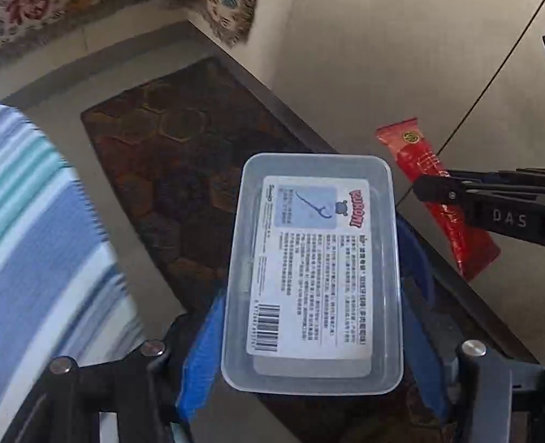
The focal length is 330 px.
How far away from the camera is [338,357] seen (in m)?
0.097

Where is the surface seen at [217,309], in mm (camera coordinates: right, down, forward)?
(-17, 27, 99)

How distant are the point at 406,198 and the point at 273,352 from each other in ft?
2.009

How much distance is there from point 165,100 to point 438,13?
0.745m

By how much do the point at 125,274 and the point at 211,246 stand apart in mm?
194

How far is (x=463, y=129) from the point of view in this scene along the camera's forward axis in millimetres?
454

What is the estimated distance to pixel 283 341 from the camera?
0.330 ft

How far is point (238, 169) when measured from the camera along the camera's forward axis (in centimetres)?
79.3

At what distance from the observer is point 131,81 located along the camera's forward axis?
2.940ft

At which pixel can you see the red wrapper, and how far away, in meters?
(427, 167), 0.202 meters

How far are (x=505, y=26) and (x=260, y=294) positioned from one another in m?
0.464

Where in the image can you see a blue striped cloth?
[10,253]

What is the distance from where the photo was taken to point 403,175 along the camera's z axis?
0.613 metres

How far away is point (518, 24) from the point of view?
287 millimetres

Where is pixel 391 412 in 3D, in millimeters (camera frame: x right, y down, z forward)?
(200, 352, 500)

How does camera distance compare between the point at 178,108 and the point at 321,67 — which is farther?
the point at 178,108

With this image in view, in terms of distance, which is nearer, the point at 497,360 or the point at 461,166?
the point at 497,360

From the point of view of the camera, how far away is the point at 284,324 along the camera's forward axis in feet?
0.336

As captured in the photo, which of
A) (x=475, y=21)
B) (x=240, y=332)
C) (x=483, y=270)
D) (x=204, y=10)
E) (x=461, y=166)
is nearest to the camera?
(x=240, y=332)

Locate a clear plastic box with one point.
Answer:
[313, 280]
